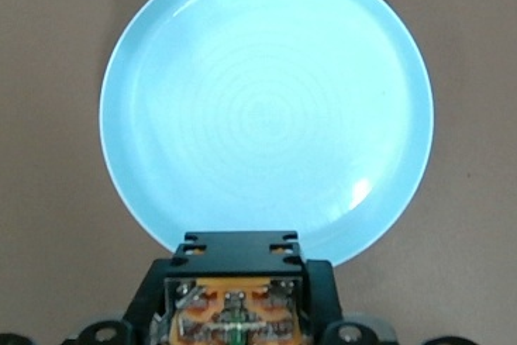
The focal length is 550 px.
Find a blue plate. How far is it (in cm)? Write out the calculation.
Position in the image: (268, 100)
Edges: (101, 90), (431, 121)
Apparent size = √((431 − 101)² + (121 − 90)²) = 331 px
Actual size ≈ 18.5 cm
Distance from the camera = focal length × actual size ÷ apparent size = 550 × 18.5 ÷ 331 = 30.7 cm
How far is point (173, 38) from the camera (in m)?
0.309
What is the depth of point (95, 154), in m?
0.327
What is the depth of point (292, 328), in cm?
13.4
